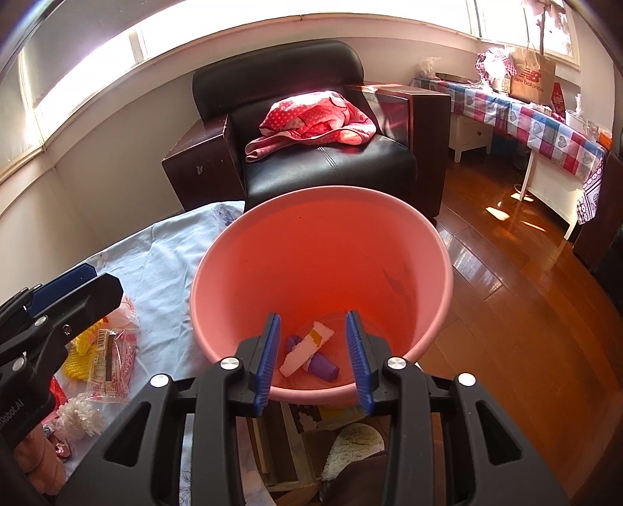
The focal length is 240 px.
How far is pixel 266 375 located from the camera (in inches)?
3.17

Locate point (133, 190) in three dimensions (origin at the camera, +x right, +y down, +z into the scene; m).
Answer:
(-1.026, -0.382, 1.056)

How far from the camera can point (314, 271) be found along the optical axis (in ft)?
1.069

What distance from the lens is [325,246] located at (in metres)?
0.305

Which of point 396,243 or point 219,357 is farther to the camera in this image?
point 396,243

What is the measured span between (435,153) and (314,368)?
780mm

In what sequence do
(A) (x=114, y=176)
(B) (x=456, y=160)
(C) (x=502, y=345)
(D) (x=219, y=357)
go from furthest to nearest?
(B) (x=456, y=160) → (A) (x=114, y=176) → (C) (x=502, y=345) → (D) (x=219, y=357)

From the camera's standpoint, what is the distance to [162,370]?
0.179m

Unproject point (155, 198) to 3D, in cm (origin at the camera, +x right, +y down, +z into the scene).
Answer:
(-91.8, -34.2, 116.0)

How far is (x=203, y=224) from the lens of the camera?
324 mm

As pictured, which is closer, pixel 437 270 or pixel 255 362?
pixel 255 362

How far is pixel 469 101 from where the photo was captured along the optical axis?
904mm

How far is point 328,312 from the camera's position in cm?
36.6

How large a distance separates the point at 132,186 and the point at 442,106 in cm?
152.1

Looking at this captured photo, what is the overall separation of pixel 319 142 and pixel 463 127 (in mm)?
1056

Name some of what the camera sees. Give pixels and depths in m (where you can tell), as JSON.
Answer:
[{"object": "clear snack wrapper", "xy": [111, 358]}, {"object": "white foam strip", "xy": [308, 348]}, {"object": "white foam ball", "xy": [84, 415]}, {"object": "wooden floor", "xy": [526, 304]}, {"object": "pink plastic basin", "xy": [428, 249], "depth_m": 0.195}, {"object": "purple wad", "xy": [325, 366]}]

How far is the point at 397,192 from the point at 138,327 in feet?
2.512

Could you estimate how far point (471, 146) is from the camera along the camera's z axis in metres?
1.236
